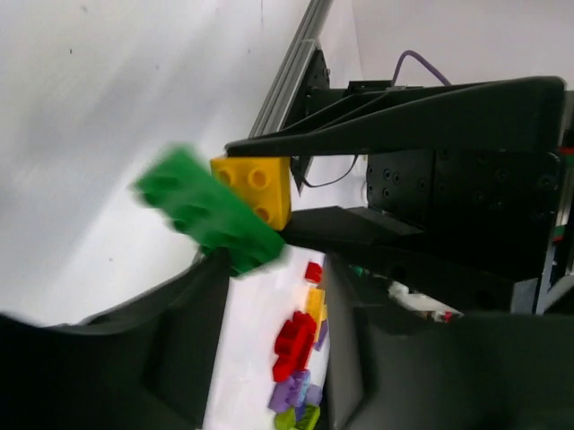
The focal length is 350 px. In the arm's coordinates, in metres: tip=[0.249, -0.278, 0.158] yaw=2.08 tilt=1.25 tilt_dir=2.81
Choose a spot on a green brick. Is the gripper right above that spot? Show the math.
Green brick: pixel (206, 210)
Spot straight below the gripper: (272, 257)
Gap right in the image: about -0.012 m
Gap up in the image: about 0.021 m
Image right, in the arm's axes = (cos(yaw), sin(yaw)) = (cos(2.08), sin(2.08)) = (-0.487, 0.873)
Image up, in the arm's axes = (-sin(yaw), cos(yaw)) = (-0.873, -0.487)
Move = gap right * image right + gap up * image up = -0.012 * (-0.487, 0.873) + 0.021 * (-0.873, -0.487) = (-0.012, -0.021) m
Goal = tip + move = (0.249, -0.278) + (-0.012, -0.021) = (0.237, -0.299) m
Length of the move = sqrt((-0.012)^2 + (-0.021)^2) = 0.024 m
Lined up (within 0.02 m)? 0.024 >= 0.02, so no
